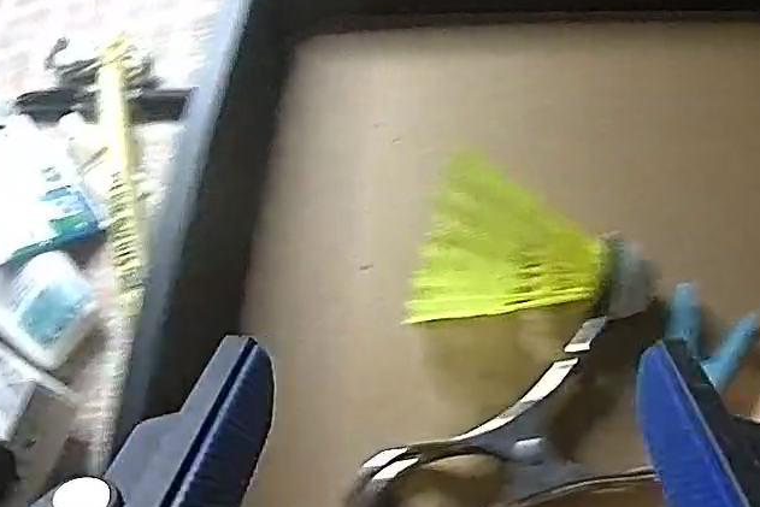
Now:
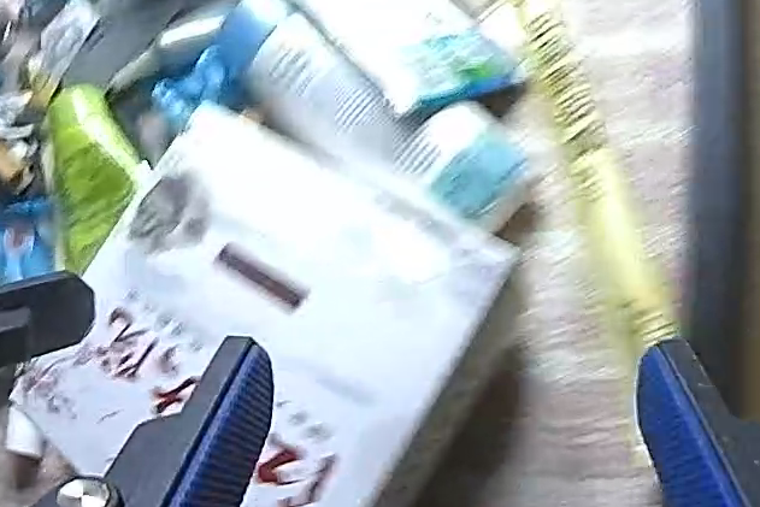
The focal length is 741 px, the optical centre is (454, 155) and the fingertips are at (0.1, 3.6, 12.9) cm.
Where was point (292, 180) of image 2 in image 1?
out of view
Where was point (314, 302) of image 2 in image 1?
out of view
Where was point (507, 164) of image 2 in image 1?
[73, 300]
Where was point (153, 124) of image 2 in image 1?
out of view
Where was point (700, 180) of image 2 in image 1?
[140, 323]
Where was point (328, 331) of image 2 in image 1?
out of view
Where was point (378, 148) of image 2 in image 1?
out of view
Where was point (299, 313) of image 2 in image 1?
out of view
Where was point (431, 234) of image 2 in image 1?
out of view
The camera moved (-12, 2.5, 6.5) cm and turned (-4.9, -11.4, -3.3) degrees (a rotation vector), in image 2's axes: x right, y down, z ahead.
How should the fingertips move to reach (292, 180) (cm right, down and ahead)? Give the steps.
In image 1: out of view, so can't triangulate
Depth ≈ 20.1 cm
Right of the camera = (x - centre x) · depth / focal length = (292 - 454) · 20.1 / 741 = -4.4 cm
Down from the camera = (y - centre y) · depth / focal length = (180 - 155) · 20.1 / 741 = 0.7 cm
Offset = (right, down, depth) - fingertips = (-4.4, 0.7, 20.1) - (0.1, 3.6, 12.9) = (-4.5, -2.9, 7.2) cm
Between the fingers? no
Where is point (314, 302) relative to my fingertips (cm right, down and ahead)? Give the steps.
In image 1: out of view, so can't triangulate
Depth ≈ 18.0 cm
Right of the camera ≈ -3.5 cm
Down from the camera ≈ 3.7 cm
Offset = (right, down, depth) - fingertips = (-3.5, 3.7, 18.0) - (0.1, 3.6, 12.9) = (-3.6, 0.1, 5.1) cm
Between the fingers? no
